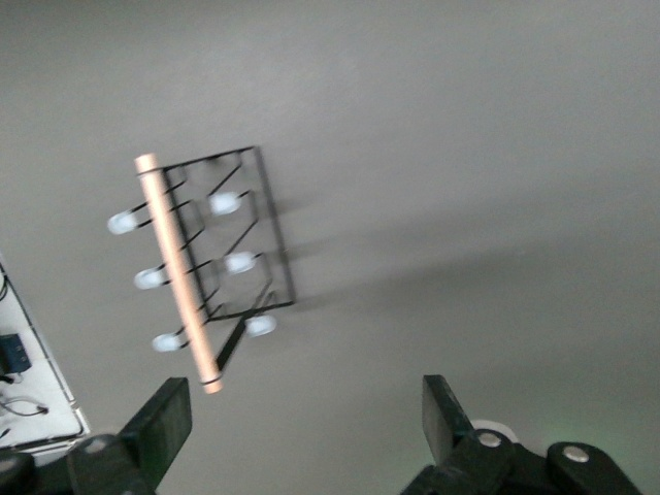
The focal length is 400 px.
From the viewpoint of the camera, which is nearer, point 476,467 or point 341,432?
point 476,467

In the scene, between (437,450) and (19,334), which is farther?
(19,334)

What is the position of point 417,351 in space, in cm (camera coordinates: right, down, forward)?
(12.4, 14.6, 59.0)

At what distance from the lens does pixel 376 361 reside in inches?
23.49

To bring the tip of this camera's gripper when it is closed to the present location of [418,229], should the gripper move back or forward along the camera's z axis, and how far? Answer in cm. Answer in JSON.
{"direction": "forward", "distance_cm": 37.8}

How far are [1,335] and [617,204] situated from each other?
90.6cm

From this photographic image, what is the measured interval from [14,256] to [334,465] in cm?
58.1

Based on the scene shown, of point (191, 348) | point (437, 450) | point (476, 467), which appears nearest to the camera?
point (476, 467)

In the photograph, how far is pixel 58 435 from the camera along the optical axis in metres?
0.655

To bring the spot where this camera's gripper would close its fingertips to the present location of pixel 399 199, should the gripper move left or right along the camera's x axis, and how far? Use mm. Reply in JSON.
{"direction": "right", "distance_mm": 99}

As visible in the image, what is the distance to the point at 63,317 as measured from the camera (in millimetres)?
595

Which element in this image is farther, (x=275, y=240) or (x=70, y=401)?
(x=70, y=401)

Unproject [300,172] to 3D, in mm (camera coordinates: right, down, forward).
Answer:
(-43, -104, 527)

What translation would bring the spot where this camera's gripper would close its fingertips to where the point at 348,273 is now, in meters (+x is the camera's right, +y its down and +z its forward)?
(0.031, -0.032, 0.398)

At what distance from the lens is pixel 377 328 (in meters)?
0.582

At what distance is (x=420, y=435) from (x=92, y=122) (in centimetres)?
65.5

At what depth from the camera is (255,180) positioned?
532 mm

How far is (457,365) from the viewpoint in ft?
1.949

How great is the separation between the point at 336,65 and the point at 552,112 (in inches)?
10.85

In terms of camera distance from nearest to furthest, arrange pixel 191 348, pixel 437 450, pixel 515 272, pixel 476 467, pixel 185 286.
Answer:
pixel 476 467, pixel 437 450, pixel 185 286, pixel 515 272, pixel 191 348

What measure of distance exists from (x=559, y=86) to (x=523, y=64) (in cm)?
5.3

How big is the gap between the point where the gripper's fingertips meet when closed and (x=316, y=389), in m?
0.473

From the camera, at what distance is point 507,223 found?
21.05 inches

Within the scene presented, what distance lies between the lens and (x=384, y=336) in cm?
58.5

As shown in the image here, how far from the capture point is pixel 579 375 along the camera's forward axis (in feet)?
1.938

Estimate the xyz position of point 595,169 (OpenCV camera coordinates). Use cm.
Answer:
(33.9, -10.6, 51.2)

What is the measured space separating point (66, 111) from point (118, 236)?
0.173 meters
